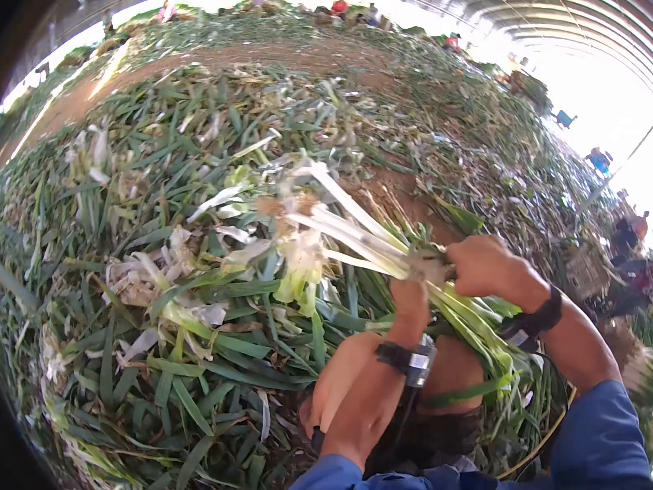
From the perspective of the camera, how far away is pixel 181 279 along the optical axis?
61.0 centimetres

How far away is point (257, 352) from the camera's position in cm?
65.7

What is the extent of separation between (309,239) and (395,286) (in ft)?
0.72

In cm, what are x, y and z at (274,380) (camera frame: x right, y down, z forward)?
(-17.4, 42.3, 70.1)

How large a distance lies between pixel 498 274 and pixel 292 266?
0.46 meters

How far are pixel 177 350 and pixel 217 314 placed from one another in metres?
0.16

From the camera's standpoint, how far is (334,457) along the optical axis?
0.25 meters

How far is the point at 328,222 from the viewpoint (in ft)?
1.67

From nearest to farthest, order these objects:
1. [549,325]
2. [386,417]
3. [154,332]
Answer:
[549,325], [386,417], [154,332]

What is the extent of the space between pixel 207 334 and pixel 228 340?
6.1cm

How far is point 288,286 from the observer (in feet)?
2.14

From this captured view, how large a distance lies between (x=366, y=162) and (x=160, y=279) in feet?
4.05

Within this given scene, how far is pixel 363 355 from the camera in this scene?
39.8 cm

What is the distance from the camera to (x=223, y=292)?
2.137 feet

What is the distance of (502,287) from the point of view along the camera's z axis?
0.26 meters

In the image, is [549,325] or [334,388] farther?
[334,388]

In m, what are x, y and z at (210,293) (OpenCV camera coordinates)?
(-0.325, 0.130, 0.635)

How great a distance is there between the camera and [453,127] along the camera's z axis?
6.840 ft

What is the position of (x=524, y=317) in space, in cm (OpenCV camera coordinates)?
(25.1, 9.5, 23.9)

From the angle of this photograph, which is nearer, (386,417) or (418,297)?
(386,417)

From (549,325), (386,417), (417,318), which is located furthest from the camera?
(417,318)

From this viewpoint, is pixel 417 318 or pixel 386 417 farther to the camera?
pixel 417 318

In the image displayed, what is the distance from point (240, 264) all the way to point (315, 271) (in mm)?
206
